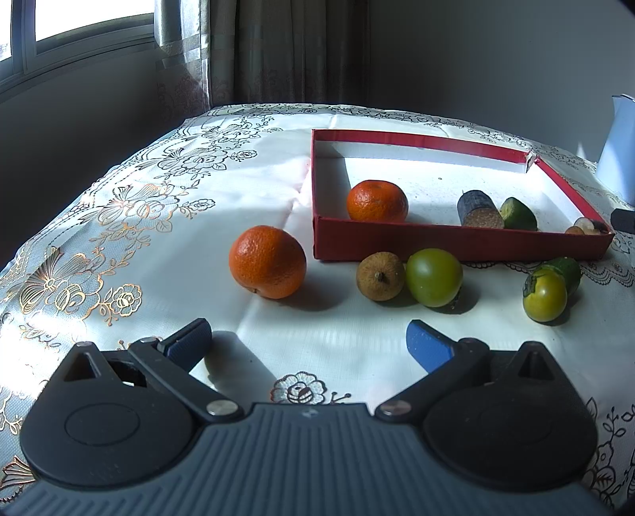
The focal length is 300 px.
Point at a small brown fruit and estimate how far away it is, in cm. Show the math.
Position in the image: (380, 273)
Edge pixels: (356, 276), (405, 276)
Apparent span = 405 − 356 = 49 px
Real span ≈ 2.8 cm
Depth = focal length × real span ÷ apparent span = 300 × 2.8 ÷ 49 = 17.1 cm
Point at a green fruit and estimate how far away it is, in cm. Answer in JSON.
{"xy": [433, 273], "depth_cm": 15.3}
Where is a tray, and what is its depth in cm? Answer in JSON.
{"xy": [433, 169], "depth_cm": 31.4}
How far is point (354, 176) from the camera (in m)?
0.293
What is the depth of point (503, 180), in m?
0.309
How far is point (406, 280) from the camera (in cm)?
16.4
